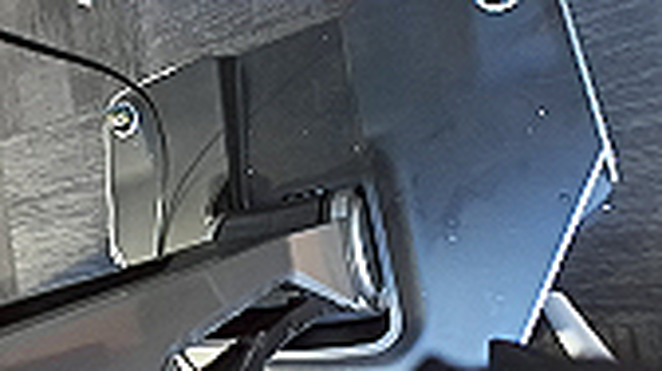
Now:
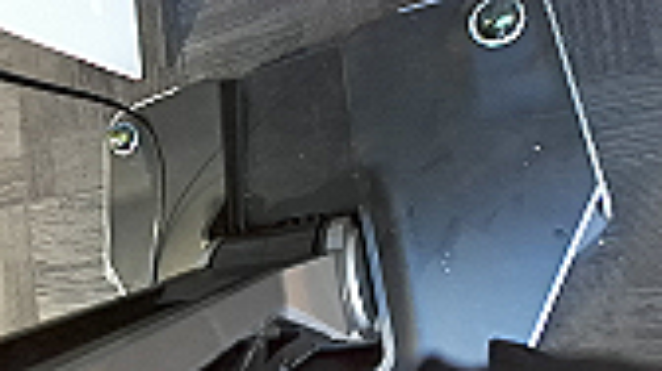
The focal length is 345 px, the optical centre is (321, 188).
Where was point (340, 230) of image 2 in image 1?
[344, 202]
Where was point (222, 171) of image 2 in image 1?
[224, 149]
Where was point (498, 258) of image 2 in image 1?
[503, 224]
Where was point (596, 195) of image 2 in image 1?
[601, 160]
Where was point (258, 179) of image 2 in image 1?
[260, 156]
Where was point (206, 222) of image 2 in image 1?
[210, 199]
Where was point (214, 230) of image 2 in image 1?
[218, 206]
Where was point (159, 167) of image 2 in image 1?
[160, 147]
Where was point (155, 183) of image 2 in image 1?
[157, 163]
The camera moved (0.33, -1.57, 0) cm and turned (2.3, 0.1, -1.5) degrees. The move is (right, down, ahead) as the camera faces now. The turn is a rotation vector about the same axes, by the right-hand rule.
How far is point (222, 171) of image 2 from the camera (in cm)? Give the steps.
Match in image 1: (224, 149)
Lens distortion: small
Without the rotation = (224, 149) rotated by (-2.3, -0.1, 1.5) degrees = (225, 160)
Disparity in y = 160 - 171 = -11 px
Pixels from centre = 160 - 188 = -28 px
Depth = (focal length * move down - pixels from centre * move ahead) / disparity = (345 * (-1.57) - (-28) * 0) / (-11) = (-541.65 - 0) / (-11) = -541.65 / (-11) = 49.2 cm
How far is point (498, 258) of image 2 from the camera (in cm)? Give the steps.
Match in image 1: (503, 224)
Lens distortion: small
Without the rotation = (503, 224) rotated by (-2.3, -0.1, 1.5) degrees = (502, 243)
Disparity in y = 243 - 258 = -15 px
Pixels from centre = 243 - 188 = 55 px
Depth = (focal length * move down - pixels from centre * move ahead) / disparity = (345 * (-1.57) - 55 * 0) / (-15) = (-541.65 - 0) / (-15) = -541.65 / (-15) = 36.1 cm
